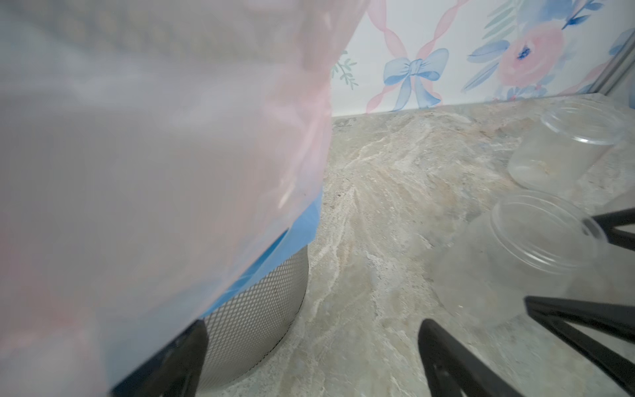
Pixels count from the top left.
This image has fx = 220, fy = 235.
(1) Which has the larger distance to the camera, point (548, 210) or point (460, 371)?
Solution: Point (548, 210)
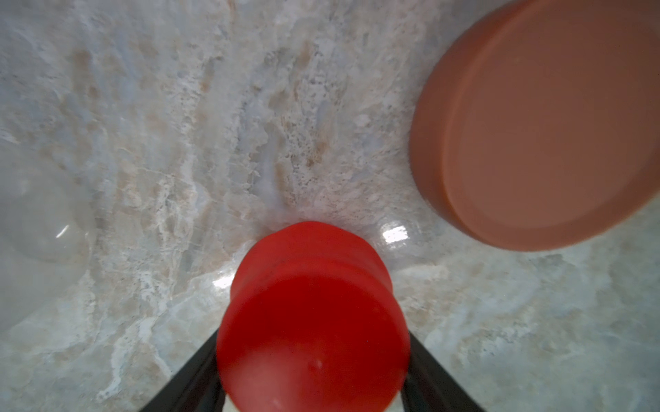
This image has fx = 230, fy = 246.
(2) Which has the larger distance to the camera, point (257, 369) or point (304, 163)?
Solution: Point (304, 163)
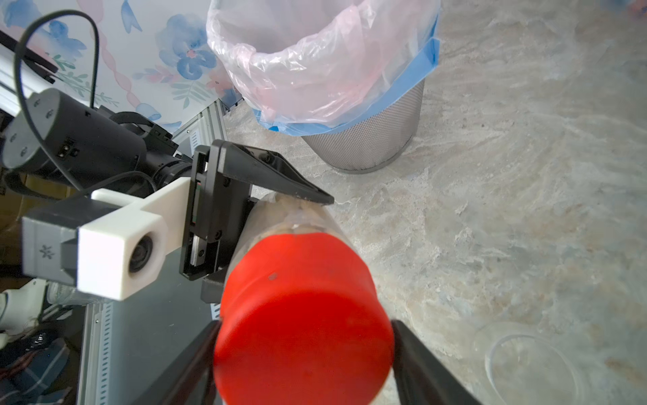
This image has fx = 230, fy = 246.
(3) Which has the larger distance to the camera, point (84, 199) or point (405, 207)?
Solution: Point (405, 207)
